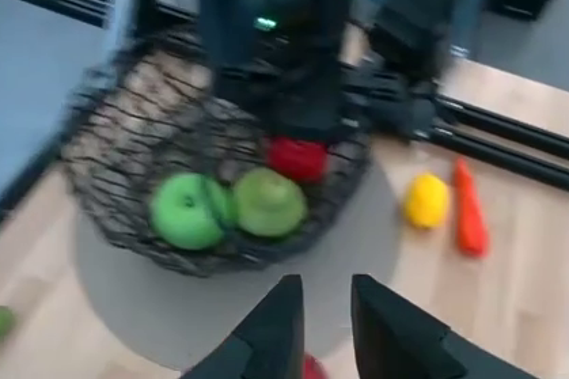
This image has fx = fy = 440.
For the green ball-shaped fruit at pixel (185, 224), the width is three inches.
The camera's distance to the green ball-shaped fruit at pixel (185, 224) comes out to seventeen inches.
